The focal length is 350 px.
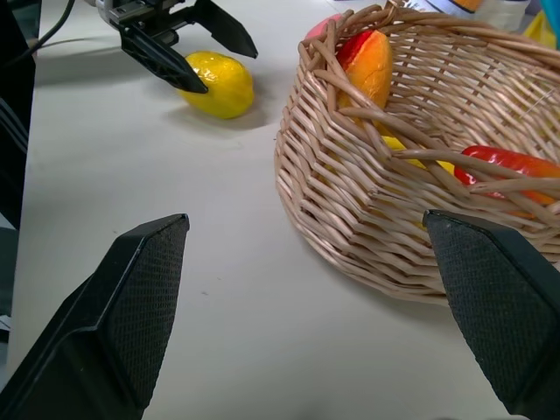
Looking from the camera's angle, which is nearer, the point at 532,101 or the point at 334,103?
the point at 334,103

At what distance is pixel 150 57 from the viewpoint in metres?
0.278

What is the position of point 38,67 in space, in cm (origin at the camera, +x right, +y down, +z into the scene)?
(-23.4, -14.0, 33.7)

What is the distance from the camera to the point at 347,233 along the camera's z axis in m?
0.190

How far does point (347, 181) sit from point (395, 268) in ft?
0.186

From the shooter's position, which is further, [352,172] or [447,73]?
[447,73]

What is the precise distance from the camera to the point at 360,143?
0.161 metres

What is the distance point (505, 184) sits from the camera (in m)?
0.133

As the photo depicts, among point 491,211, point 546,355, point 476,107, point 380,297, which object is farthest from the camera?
point 476,107

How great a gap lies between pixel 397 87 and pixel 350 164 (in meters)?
0.161

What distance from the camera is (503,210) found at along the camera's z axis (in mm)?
139

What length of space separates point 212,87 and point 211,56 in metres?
0.029

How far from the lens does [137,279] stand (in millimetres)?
68

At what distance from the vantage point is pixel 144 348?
69mm

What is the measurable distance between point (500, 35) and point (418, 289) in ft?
0.637

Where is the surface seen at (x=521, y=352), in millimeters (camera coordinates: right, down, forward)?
(46, 27, 65)

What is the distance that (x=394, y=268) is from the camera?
0.190 m

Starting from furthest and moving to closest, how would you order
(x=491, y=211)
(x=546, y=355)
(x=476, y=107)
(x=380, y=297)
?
(x=476, y=107) > (x=380, y=297) > (x=491, y=211) > (x=546, y=355)

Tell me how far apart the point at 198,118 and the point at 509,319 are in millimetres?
286

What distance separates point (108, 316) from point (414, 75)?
29.7 cm

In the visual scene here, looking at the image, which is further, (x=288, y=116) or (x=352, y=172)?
(x=288, y=116)

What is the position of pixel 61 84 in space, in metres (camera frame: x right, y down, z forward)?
(-0.202, -0.118, 0.323)

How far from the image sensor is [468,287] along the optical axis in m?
0.082
